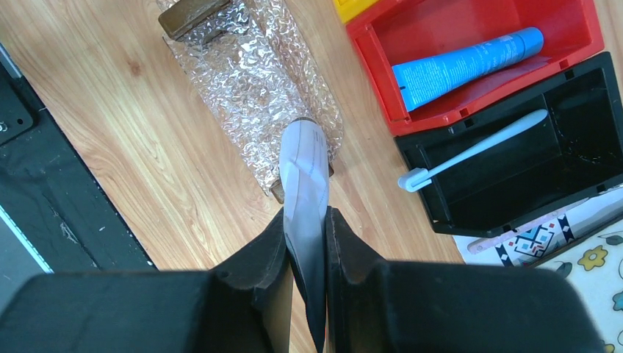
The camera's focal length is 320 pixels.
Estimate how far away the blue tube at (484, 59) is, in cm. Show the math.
Actual span ≈ 14.7 cm
Edge pixels: (400, 88), (543, 40)
Span in the image = √((543 - 400)² + (88 - 40)²) = 151 px
Distance from the camera = focal length · actual span / span in the image = 320 · 14.7 / 151 = 31.2 cm
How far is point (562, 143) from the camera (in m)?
0.348
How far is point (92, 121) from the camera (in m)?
0.359
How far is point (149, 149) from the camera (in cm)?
36.6
